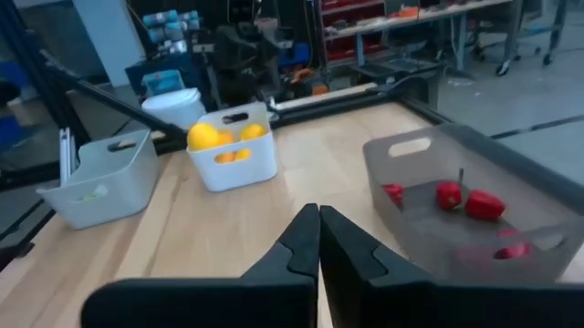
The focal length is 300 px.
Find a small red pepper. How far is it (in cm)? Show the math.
Pixel: (485, 206)
Opposite edges: (481, 219), (489, 194)
Span in pixels = sqrt((489 - 481)^2 + (219 - 194)^2) = 26 px
True span ≈ 2.9 cm
Distance from the camera = focal length * true span / span in pixels = 300 * 2.9 / 26 = 33.5 cm
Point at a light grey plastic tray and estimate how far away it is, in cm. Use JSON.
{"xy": [104, 194], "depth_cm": 44.6}
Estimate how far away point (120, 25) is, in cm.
444.8
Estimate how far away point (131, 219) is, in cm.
47.0
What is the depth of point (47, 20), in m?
4.475
